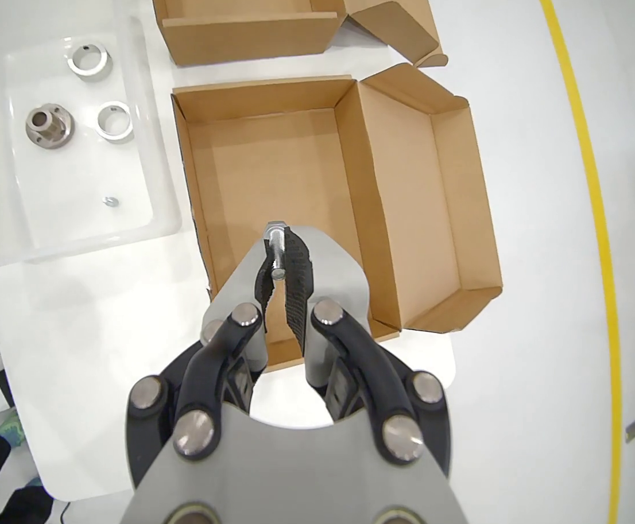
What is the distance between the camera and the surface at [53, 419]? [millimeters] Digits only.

318

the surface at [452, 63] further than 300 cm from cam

No.

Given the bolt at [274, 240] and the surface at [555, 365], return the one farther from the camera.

surface at [555, 365]

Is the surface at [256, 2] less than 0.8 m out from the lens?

Yes.

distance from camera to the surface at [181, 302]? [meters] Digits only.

0.349

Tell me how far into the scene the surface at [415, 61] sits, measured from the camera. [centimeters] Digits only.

44.6

